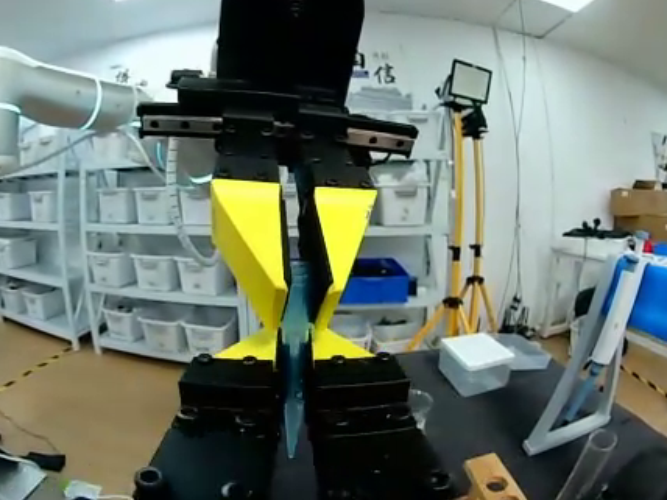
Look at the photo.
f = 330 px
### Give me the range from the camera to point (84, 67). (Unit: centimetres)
around 206.1 cm

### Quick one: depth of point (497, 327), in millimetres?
around 2445 mm

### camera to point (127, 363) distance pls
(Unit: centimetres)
around 183.8 cm

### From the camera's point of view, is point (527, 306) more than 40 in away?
yes

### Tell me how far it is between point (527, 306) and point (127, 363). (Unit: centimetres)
around 311.4 cm

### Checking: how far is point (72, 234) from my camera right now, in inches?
around 85.1 in

